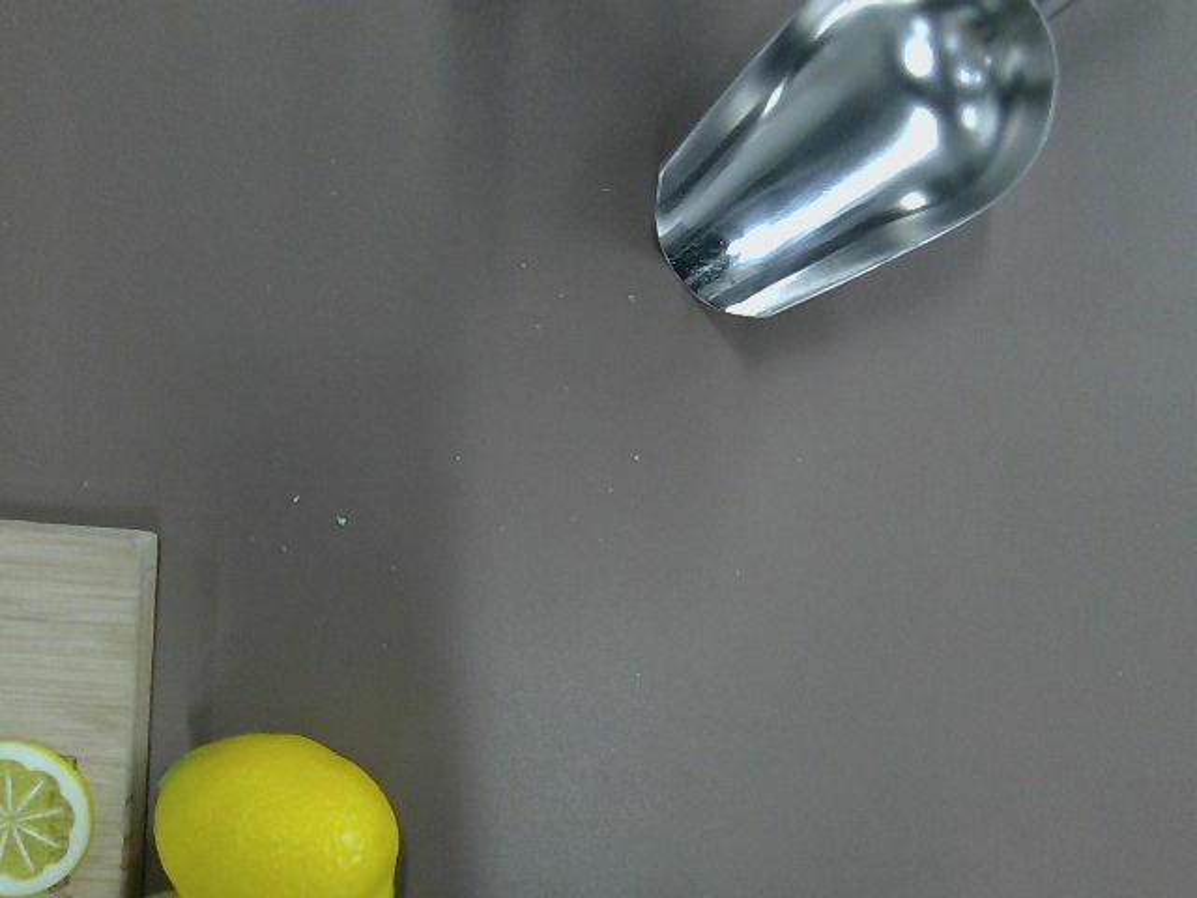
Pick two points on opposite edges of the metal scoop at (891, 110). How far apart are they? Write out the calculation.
Real size ≈ 15.0 cm
Endpoints: (656, 224), (1050, 34)
Size in the image = √((1050 − 656)² + (224 − 34)²) = 437 px
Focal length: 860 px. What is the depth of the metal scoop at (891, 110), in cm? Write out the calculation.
Distance = focal length × real size / size in the image = 860 × 15.0 / 437 = 29.5 cm
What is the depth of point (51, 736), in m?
0.32
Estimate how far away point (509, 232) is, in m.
0.34
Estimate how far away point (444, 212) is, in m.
0.34
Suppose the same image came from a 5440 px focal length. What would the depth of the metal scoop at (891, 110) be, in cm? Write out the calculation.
Distance = focal length × real size / size in the image = 5440 × 15.0 / 437 = 186.7 cm
